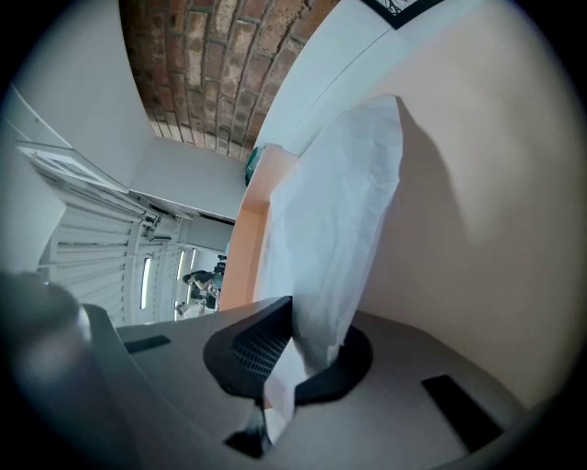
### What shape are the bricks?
The bricks are rectangular.

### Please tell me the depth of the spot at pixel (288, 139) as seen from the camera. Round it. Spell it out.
thirty-six centimetres

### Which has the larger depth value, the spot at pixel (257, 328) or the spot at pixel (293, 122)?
the spot at pixel (293, 122)

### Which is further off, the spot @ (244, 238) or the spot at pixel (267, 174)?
the spot @ (244, 238)

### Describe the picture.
A gripper with black fingertips holds a thin white sheet or bag over a pale surface, beside an orange box-like object, with a brick wall and a room behind.

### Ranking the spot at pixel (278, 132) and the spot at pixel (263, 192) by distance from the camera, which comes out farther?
the spot at pixel (278, 132)

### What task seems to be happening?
Handling a thin white item

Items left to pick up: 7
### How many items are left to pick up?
There are 7 items left to pick up.

